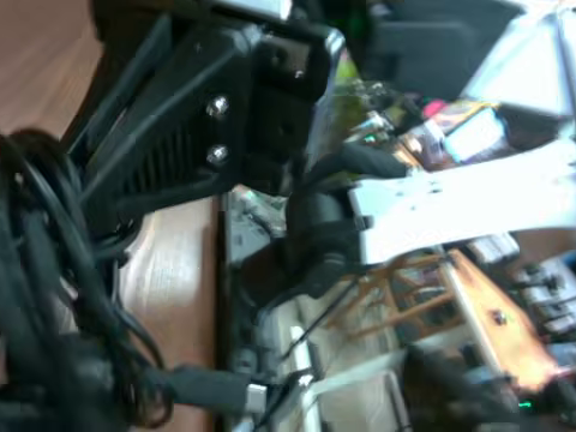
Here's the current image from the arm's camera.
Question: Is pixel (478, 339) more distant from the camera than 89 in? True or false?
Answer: False.

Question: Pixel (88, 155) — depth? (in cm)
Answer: 11.0 cm.

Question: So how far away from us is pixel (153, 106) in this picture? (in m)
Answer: 0.112 m.

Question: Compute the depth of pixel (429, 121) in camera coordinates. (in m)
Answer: 1.992 m.

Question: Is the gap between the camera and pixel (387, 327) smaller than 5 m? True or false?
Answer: True.

